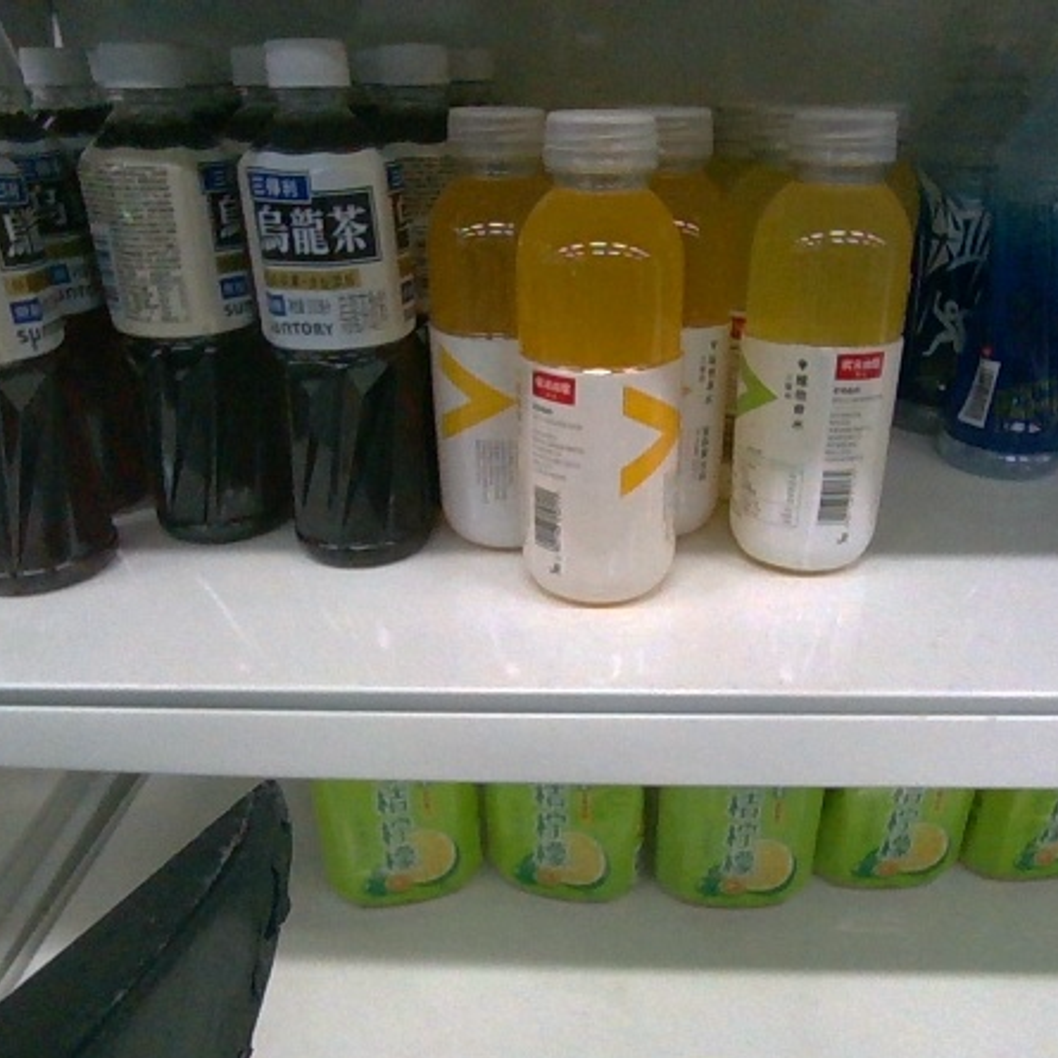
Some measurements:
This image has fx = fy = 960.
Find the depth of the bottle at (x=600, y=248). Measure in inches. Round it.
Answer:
Maybe 13 in.
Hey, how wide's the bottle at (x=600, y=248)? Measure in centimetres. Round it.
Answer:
Best guess: 6 cm.
